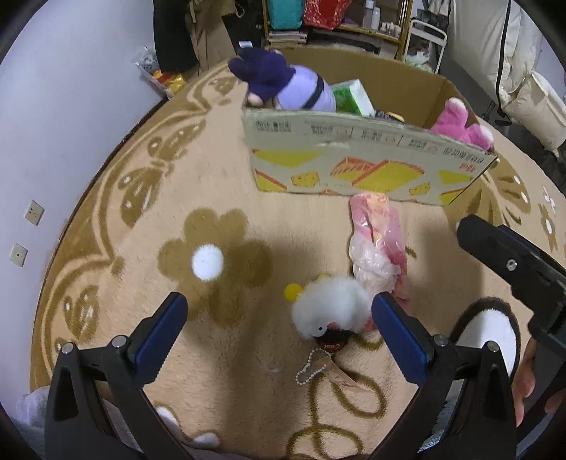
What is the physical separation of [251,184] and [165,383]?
232mm

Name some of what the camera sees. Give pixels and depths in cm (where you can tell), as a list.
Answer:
- green carton [354,97]: 18.6 cm
- patterned beige rug [212,248]: 20.9 cm
- pink plush [460,124]
- white cushioned chair [513,71]
- pale wall [53,106]
- white fluffy plush keychain [331,310]: 14.3 cm

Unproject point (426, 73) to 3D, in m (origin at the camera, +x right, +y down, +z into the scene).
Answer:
(0.188, -0.202, 0.176)

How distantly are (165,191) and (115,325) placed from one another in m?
0.172

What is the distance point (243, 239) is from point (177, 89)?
3.682 ft

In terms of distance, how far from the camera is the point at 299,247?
208 millimetres

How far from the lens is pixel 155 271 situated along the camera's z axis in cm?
19.8

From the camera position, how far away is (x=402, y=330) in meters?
0.073

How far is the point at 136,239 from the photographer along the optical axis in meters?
0.215

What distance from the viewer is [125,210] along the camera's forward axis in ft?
0.812

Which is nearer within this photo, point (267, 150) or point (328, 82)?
point (267, 150)

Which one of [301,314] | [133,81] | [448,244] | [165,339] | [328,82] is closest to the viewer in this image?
[165,339]

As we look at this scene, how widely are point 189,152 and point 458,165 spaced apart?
322 mm

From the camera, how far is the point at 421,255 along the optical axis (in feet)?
0.656

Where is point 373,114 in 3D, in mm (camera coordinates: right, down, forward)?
(105, -131, 204)

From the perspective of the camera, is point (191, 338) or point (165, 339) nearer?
point (165, 339)

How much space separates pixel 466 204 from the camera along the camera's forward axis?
0.222 metres

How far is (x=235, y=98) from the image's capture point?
0.323m
